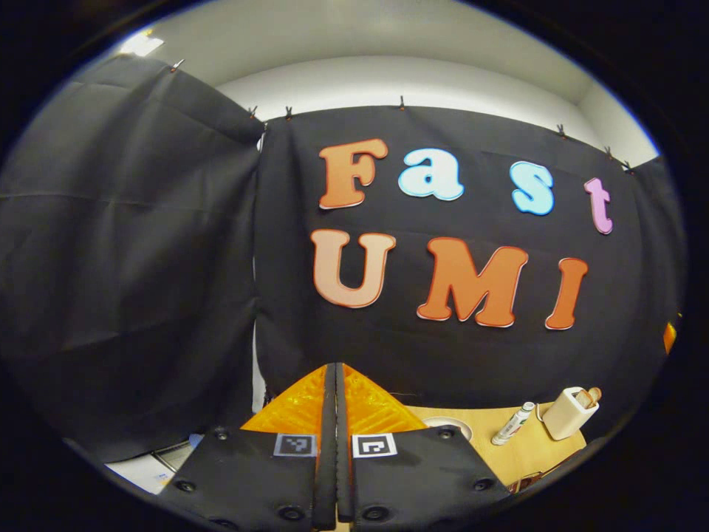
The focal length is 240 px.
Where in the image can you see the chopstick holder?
(568, 414)

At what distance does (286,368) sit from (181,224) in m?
0.88

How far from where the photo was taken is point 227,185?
0.84 metres

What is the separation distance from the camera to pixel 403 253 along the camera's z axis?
31.51 inches

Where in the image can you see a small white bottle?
(513, 424)

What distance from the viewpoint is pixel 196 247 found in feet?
2.23

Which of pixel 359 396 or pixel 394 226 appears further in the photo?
pixel 394 226

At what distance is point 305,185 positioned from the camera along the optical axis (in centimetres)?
97.1

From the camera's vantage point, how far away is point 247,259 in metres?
1.01

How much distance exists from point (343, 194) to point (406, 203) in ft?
0.85

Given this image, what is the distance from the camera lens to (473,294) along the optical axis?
0.70 m

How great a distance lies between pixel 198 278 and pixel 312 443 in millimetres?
834

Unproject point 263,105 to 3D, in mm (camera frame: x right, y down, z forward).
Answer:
(-525, -1129, 1050)

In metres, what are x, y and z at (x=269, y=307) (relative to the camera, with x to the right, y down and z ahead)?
(-0.402, 0.221, 1.050)

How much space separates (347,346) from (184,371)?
645mm

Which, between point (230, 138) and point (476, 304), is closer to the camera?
point (476, 304)

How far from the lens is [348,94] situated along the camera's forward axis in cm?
93.6

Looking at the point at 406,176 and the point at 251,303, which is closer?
the point at 406,176

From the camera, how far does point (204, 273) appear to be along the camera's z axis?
732mm
